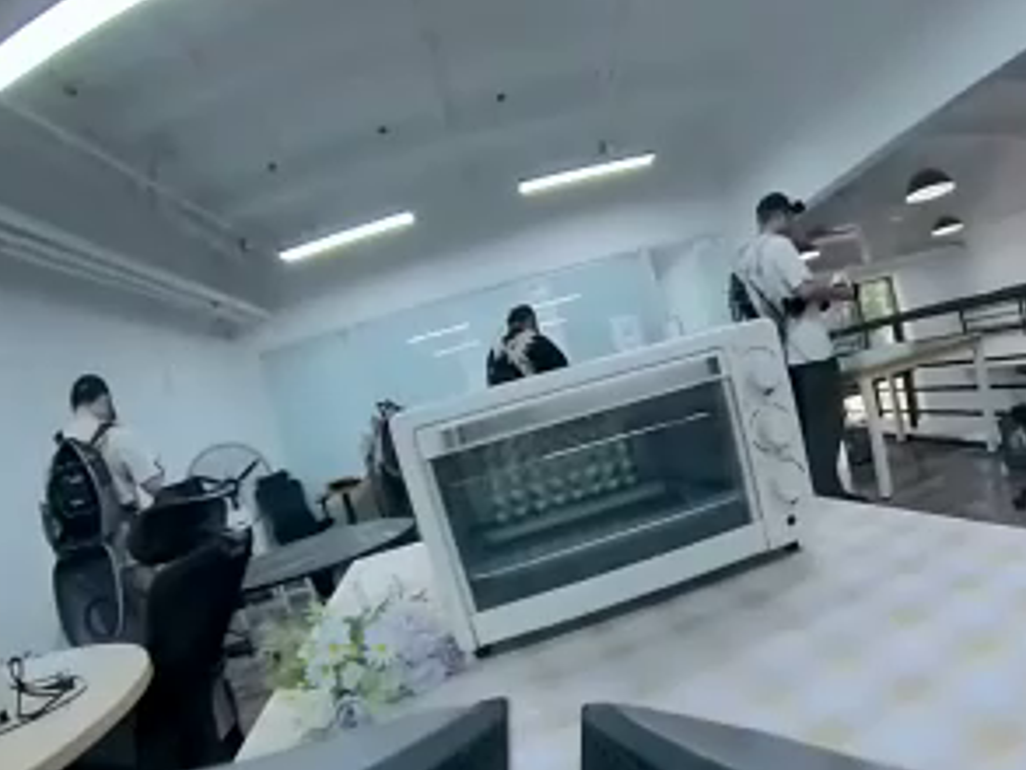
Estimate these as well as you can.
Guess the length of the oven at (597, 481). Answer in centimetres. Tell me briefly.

Best guess, 43.8 centimetres.

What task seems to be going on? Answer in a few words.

Possibly approaching a toaster oven

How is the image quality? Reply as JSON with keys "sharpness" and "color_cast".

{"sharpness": "soft and blurry", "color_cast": "cool bluish"}

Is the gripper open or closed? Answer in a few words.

Open, at least partly

